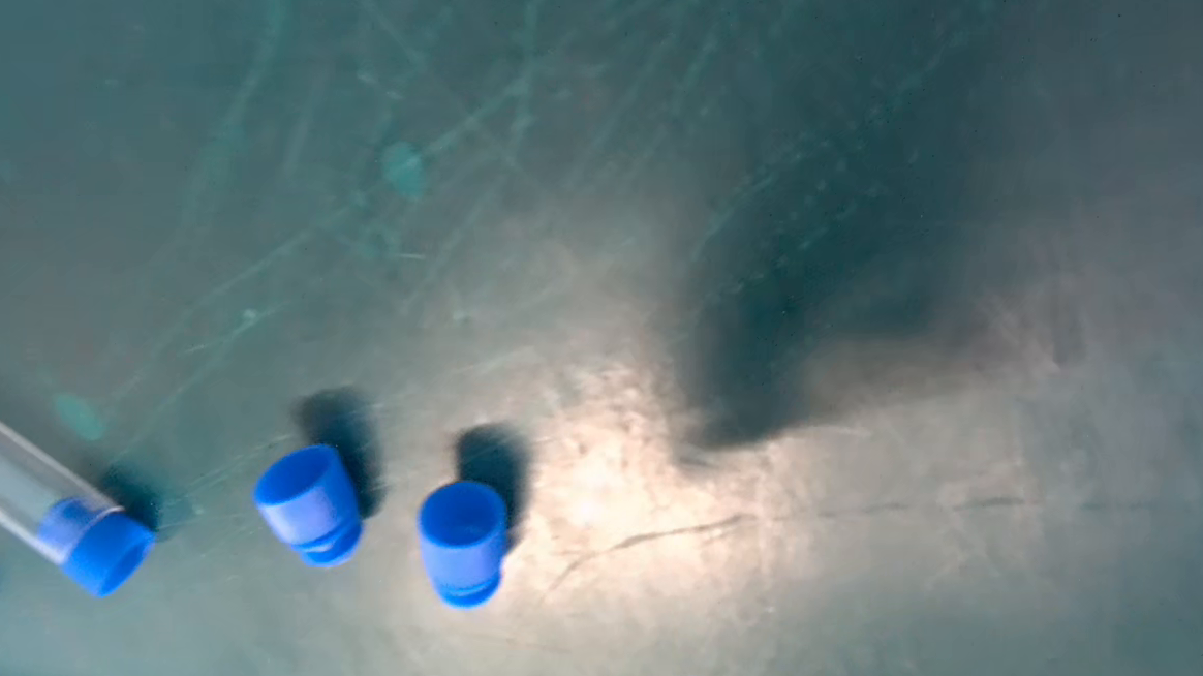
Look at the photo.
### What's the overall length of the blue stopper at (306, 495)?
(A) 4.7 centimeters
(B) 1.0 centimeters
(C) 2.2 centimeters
(C) 2.2 centimeters

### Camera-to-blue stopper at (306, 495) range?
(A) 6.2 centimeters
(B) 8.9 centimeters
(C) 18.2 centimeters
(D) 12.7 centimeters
(D) 12.7 centimeters

